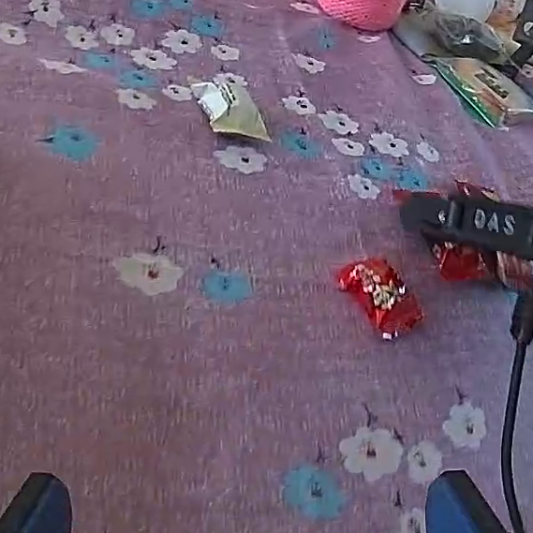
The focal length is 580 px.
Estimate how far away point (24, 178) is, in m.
0.24
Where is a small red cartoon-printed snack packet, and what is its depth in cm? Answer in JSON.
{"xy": [371, 280], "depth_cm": 24.7}
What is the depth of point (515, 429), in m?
0.24
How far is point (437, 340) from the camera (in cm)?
25.9
